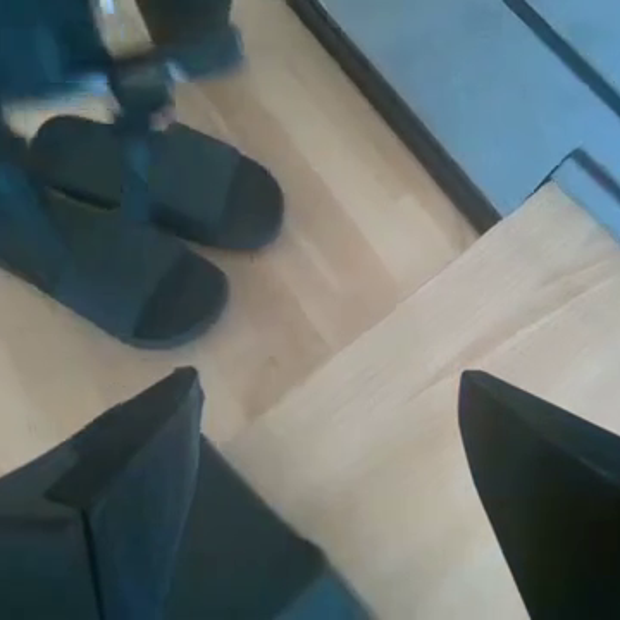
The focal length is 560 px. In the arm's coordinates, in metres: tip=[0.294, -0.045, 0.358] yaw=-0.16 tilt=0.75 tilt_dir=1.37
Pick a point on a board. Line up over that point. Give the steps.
Board: pixel (545, 345)
Spot straight below the gripper: (289, 490)
Offset right in the image ~ 0.167 m
Offset up in the image ~ 0.092 m
Image right, in the arm's axes = (cos(yaw), sin(yaw)) = (cos(-0.16), sin(-0.16)) = (0.987, -0.159)
Image up, in the arm's axes = (-sin(yaw), cos(yaw)) = (0.159, 0.987)
Move = offset right * image right + offset up * image up = 0.167 * (0.987, -0.159) + 0.092 * (0.159, 0.987) = (0.179, 0.064) m
New position = tip + move = (0.294, -0.045) + (0.179, 0.064) = (0.473, 0.019) m
Length of the move = sqrt(0.179**2 + 0.064**2) = 0.190 m
Lined up before the move (within 0.02 m)? 0.190 >= 0.02, so no
